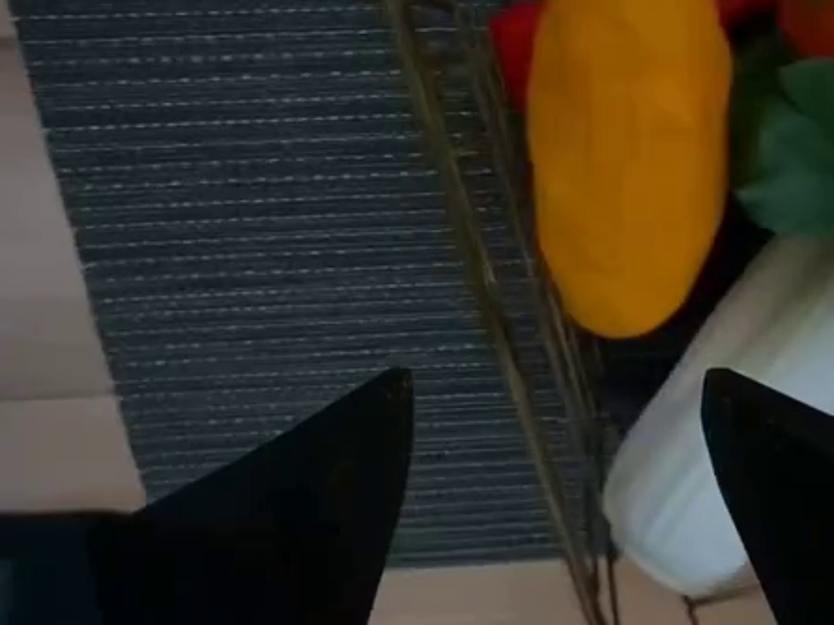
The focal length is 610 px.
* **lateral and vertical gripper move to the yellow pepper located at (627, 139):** Right 17 millimeters / up 41 millimeters
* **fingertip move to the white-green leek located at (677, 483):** Right 36 millimeters / down 50 millimeters / forward 41 millimeters
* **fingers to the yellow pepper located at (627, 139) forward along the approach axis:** 45 millimeters
